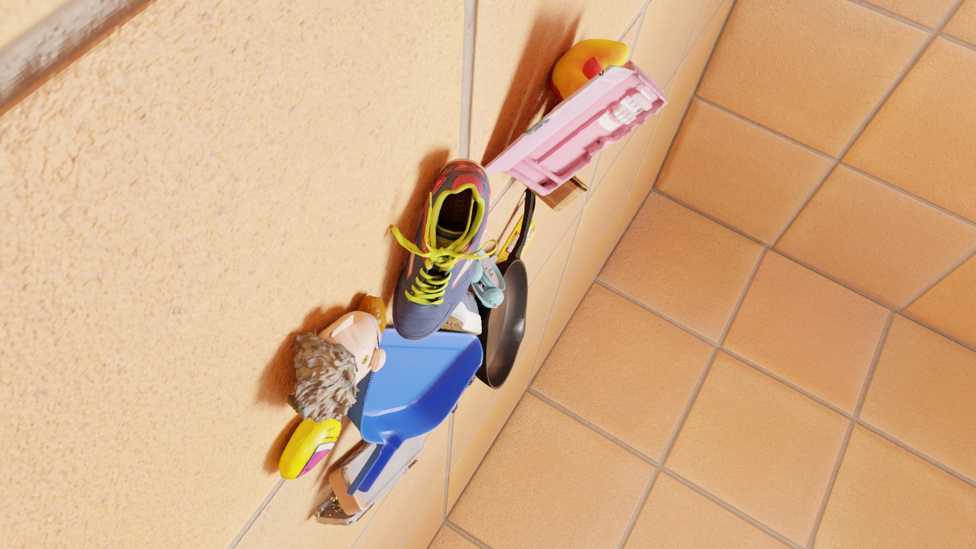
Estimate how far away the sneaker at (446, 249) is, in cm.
81.4
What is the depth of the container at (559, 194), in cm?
110.6
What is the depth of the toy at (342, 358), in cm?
74.4
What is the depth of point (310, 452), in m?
0.799
